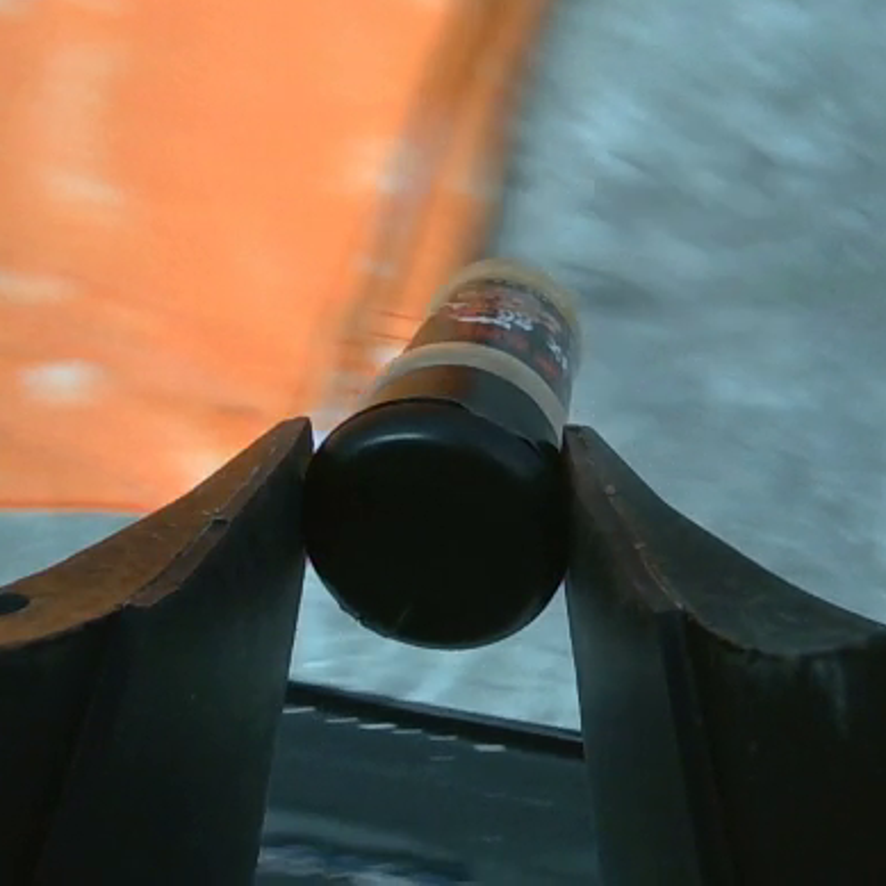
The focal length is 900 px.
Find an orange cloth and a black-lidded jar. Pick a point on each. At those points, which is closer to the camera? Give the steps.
Orange cloth: pixel (153, 67), depth ~ 26.3 cm
Black-lidded jar: pixel (436, 522), depth ~ 13.1 cm
Comparison: 13.1 < 26.3
Answer: black-lidded jar
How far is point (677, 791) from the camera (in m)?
0.063
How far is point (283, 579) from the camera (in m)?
0.124
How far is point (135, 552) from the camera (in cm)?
9.0
